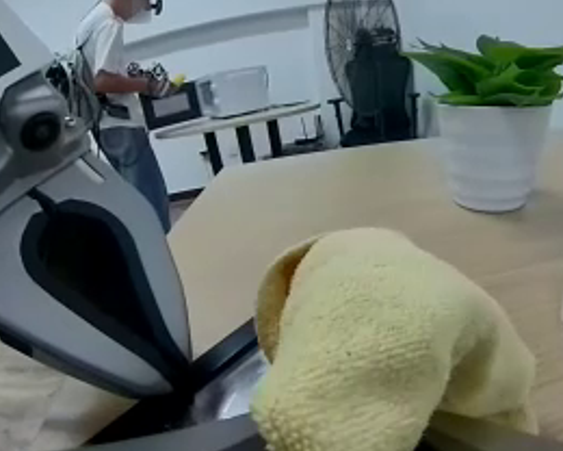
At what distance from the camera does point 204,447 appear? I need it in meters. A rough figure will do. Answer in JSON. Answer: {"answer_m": 0.07}
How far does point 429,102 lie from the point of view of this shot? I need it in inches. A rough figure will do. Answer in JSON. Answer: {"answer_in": 82}
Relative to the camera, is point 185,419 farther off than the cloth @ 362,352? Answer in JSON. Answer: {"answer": true}
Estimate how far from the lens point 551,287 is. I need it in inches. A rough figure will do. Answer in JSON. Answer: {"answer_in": 6}
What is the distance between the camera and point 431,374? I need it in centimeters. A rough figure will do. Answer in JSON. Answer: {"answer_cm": 6}
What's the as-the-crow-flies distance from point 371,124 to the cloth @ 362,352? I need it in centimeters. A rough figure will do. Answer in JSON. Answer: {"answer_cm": 241}
